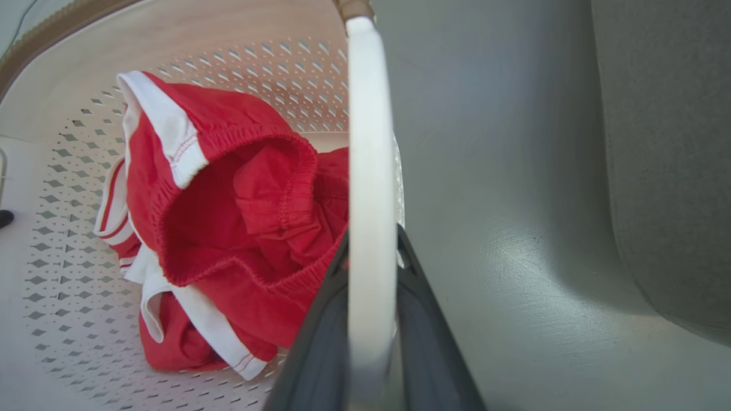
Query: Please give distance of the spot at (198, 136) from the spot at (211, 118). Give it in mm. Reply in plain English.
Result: The distance of the spot at (198, 136) from the spot at (211, 118) is about 12 mm.
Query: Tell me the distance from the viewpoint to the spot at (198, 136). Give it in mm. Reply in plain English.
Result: The range from the camera to the spot at (198, 136) is 132 mm.
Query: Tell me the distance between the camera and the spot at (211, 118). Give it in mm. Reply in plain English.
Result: The z-distance from the camera to the spot at (211, 118) is 138 mm.
